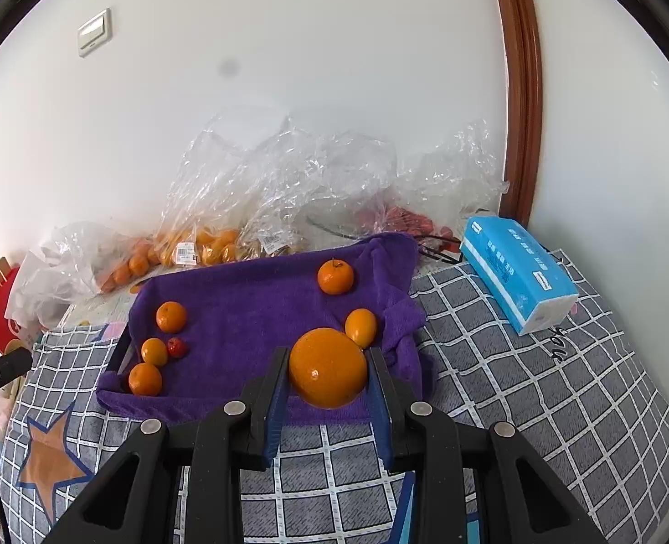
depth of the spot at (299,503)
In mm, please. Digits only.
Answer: 158
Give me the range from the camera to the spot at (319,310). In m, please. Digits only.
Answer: 0.318
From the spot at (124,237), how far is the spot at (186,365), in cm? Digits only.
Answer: 29.6
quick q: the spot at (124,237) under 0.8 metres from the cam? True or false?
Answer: true
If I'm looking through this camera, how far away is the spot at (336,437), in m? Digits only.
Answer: 0.204
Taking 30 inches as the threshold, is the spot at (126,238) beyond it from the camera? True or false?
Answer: false
